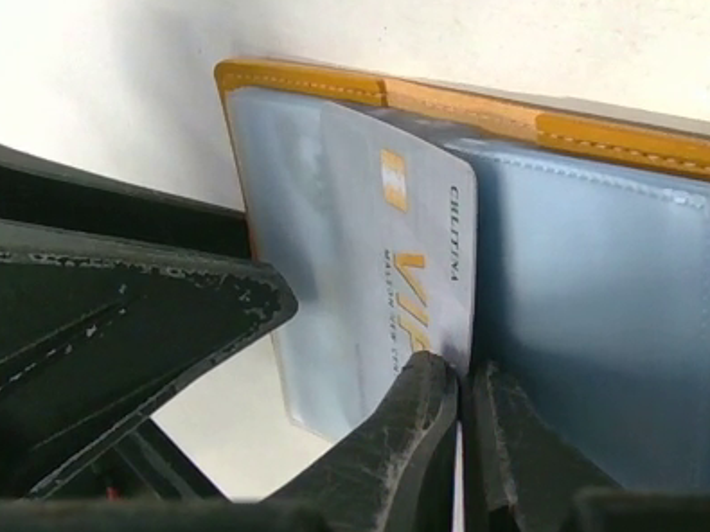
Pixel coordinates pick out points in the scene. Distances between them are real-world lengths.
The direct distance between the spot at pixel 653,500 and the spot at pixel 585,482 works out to 2.1 inches.
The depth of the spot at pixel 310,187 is 7.1 inches.
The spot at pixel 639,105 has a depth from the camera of 4.4 inches.
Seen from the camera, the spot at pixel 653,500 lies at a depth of 1.3 inches.
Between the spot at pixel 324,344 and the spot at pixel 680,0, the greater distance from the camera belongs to the spot at pixel 324,344.
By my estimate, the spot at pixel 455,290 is 5.6 inches from the camera.
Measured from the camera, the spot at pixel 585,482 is 3.3 inches away.
